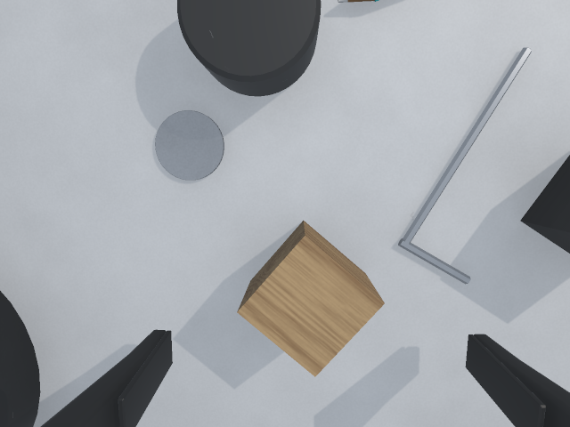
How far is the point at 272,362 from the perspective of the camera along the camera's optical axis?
0.145 meters

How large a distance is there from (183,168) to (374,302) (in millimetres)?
81

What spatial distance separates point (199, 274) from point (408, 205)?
83 mm

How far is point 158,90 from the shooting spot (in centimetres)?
13.3

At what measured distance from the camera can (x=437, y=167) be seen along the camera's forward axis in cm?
13.3

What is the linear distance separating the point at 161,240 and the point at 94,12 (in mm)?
86

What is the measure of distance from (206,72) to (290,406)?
133 mm

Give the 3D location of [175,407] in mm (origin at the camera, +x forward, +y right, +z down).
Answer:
(148, -45, 79)

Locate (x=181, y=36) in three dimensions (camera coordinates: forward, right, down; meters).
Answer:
(0.130, -0.037, -0.063)

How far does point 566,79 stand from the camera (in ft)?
0.418

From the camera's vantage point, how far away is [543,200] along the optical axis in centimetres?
12.8

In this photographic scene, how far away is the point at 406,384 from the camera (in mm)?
144

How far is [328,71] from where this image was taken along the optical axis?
0.427ft

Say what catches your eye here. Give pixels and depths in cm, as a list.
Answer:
- cube (310,299): 10.8 cm
- coin (190,145): 13.3 cm
- hex key (452,169): 13.0 cm
- cylinder (251,41): 10.6 cm

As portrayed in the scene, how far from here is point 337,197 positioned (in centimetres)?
13.6
